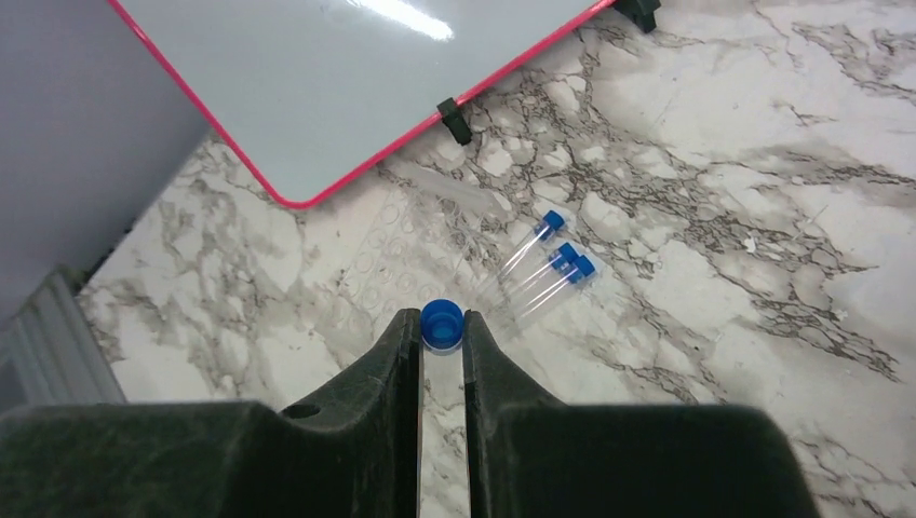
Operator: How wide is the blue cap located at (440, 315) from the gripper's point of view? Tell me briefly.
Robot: About 12 mm across.
